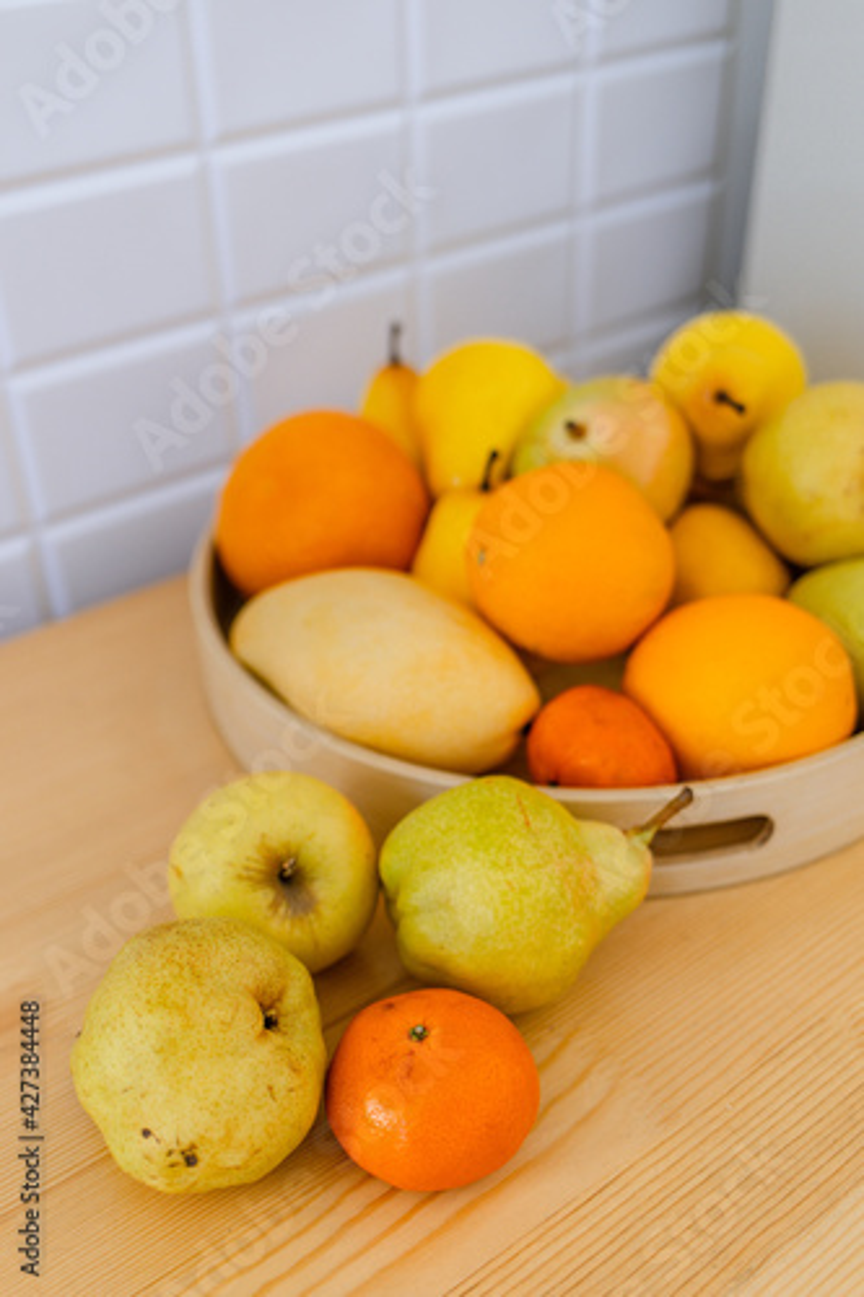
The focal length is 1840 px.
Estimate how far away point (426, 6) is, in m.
0.861
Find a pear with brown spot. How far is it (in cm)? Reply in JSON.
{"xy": [201, 1057], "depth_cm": 53.9}
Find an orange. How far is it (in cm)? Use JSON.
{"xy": [743, 683], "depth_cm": 66.4}
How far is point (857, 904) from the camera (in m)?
0.673
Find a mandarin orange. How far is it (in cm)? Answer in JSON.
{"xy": [432, 1090], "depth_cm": 54.7}
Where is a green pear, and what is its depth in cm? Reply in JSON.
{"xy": [509, 888], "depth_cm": 58.5}
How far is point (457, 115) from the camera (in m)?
0.906
